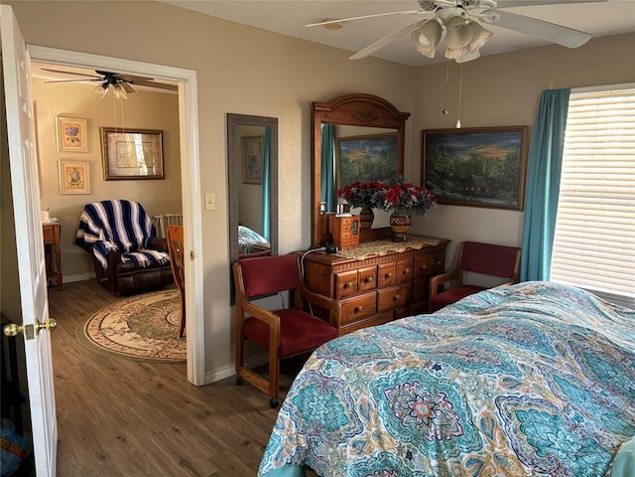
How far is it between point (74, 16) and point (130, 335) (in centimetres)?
276

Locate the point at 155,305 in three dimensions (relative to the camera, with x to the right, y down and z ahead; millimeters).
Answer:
(-1774, 733, 5094)

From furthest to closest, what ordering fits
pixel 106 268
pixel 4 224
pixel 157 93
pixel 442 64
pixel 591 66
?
pixel 157 93
pixel 106 268
pixel 442 64
pixel 591 66
pixel 4 224

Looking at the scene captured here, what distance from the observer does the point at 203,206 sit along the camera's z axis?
3.17 m

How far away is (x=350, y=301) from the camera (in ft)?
11.7

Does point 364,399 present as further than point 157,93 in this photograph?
No

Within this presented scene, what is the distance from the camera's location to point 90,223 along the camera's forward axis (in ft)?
19.0

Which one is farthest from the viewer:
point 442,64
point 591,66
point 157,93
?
point 157,93

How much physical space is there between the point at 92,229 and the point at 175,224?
1.27m

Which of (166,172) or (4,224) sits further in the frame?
(166,172)

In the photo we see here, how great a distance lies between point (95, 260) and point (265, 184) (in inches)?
126

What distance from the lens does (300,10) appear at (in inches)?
114

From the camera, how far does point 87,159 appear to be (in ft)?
19.8

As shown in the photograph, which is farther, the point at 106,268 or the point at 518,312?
the point at 106,268

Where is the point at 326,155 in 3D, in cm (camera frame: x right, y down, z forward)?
(8, -69, 388)

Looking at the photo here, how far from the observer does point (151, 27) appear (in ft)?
9.20

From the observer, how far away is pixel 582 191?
361 cm

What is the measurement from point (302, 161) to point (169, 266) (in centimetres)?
275

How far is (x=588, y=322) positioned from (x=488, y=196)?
78.2 inches

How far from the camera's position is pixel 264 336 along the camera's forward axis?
3.12 meters

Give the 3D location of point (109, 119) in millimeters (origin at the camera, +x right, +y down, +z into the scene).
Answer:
(-2762, -1575, 6188)

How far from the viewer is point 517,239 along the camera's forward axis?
13.3 ft

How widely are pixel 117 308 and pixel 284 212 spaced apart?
2.50 m
